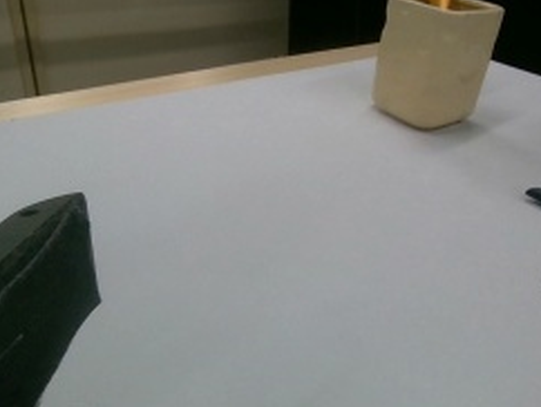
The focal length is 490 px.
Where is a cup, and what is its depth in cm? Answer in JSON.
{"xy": [434, 57], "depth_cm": 40.9}
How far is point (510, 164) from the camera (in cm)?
40.3
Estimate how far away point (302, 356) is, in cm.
21.9
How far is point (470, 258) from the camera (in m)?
0.291
